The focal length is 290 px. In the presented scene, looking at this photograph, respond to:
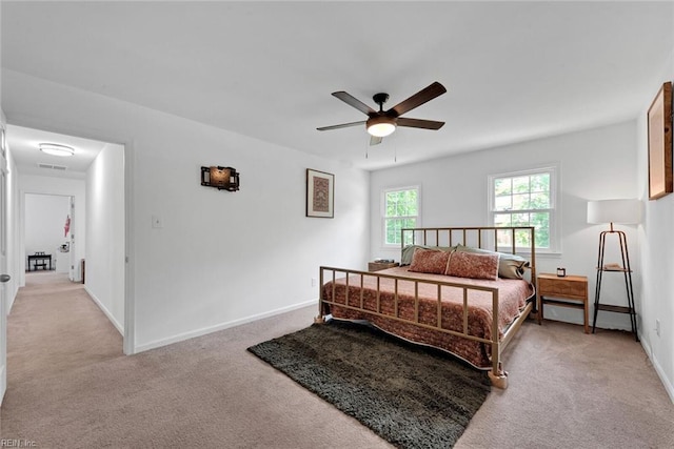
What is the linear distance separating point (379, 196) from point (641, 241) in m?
3.68

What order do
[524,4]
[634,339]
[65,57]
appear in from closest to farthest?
[524,4], [65,57], [634,339]

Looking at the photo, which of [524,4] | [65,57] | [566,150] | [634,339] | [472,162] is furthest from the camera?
[472,162]

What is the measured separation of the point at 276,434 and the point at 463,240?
12.4 feet

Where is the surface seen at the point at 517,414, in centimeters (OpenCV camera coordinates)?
(116, 122, 187)

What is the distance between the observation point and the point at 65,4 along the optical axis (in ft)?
5.16

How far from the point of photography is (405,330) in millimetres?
2828

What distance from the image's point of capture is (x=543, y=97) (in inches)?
106

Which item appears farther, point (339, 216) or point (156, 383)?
point (339, 216)

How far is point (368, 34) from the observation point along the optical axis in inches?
71.1

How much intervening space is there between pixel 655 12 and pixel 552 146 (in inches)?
96.4

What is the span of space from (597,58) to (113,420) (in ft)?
13.5

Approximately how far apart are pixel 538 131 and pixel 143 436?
480cm

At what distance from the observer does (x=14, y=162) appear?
4.86 m

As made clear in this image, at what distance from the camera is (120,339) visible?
3.25 meters

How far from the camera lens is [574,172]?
3695 millimetres

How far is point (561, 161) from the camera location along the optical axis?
3777 mm

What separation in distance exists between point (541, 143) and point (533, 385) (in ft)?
10.3

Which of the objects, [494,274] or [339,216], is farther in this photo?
[339,216]

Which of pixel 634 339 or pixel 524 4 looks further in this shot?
pixel 634 339

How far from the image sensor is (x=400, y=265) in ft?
15.4

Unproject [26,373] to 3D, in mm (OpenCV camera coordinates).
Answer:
(-2584, 1246, 2430)

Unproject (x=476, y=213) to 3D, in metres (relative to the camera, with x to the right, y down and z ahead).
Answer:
(2.15, -0.16, 4.50)
